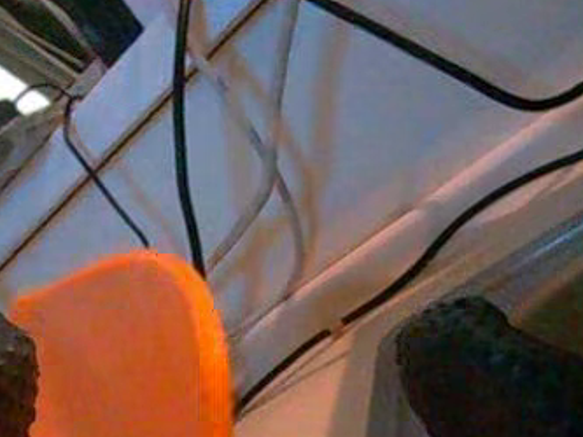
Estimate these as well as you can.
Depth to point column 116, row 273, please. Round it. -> 18 centimeters.
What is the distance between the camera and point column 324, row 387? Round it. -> 44 centimeters.
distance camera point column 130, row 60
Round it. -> 44 centimeters.
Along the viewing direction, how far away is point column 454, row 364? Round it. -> 9 centimeters.
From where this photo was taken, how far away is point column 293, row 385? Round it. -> 47 centimeters.
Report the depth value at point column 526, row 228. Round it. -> 42 centimeters.
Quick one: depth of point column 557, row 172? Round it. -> 43 centimeters.
